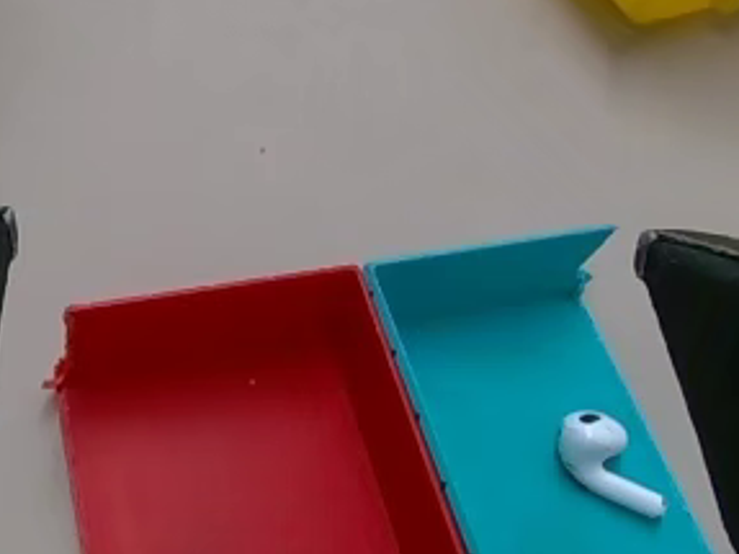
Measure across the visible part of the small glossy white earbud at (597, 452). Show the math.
Actual span ≈ 2.4 cm
Edge pixels: (576, 414), (628, 509)
Apparent span = √((628 − 576)² + (509 − 414)²) = 108 px
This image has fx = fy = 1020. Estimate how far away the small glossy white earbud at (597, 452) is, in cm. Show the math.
Depth = focal length × actual span ÷ apparent span = 1020 × 2.4 ÷ 108 = 22.7 cm
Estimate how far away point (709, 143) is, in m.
0.322
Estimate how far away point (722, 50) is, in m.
0.352
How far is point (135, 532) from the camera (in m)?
0.215
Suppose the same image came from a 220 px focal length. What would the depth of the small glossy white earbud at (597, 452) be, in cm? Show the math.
Depth = focal length × actual span ÷ apparent span = 220 × 2.4 ÷ 108 = 4.9 cm
